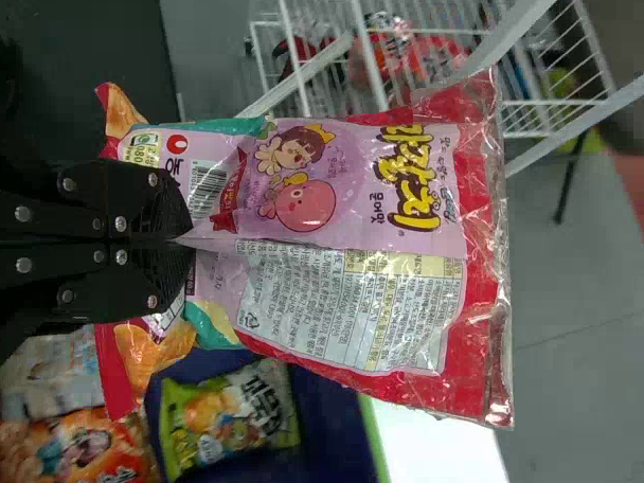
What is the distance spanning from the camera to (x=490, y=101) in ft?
0.66

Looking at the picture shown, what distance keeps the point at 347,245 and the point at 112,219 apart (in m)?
0.08

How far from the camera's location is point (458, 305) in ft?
0.57

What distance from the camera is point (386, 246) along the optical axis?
0.533 feet

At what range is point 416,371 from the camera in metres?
0.17

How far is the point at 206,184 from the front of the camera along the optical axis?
0.20 m

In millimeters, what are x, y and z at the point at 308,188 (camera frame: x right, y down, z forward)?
(-5, -22, 175)

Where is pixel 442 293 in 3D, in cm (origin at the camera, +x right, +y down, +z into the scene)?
(4.9, 2.1, 17.0)

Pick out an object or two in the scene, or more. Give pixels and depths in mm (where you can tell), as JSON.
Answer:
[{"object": "snack bag", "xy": [339, 210], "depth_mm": 167}, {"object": "purple crate", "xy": [328, 451]}]

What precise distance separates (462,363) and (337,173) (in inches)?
3.80

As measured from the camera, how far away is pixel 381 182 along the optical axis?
0.17 metres

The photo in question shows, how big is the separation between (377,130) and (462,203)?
0.166ft

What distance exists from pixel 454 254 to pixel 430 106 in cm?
8.7

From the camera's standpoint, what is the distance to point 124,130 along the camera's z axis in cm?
20.5

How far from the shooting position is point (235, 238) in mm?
167
